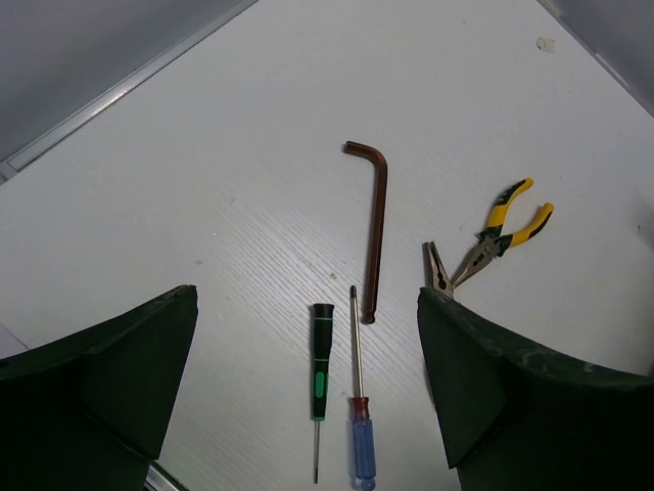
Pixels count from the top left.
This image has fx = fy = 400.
### how much left or right till im lined up with the blue-and-red-handled screwdriver at column 361, row 439
Use centimeters. Answer in JSON. Count right as positive.
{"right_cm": 4.1}

### how far sideways is the green-and-black screwdriver at column 320, row 363 from the tool tip
Use centimeters. Answer in JSON. Count right as positive.
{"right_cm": 0.6}

### How far is the fingertip position from the brown L-shaped hex key at column 378, row 230? Use centimeters. Answer in JSON.
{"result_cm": 24.8}

### Where along the depth axis is the green-and-black screwdriver at column 320, row 363, counting from the camera? Use centimeters. Answer in JSON.
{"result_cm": 34.3}

### By how much should the gripper move forward to bring its tips level with the blue-and-red-handled screwdriver at column 361, row 439? Use centimeters. Answer in JSON.
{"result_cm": 0.8}

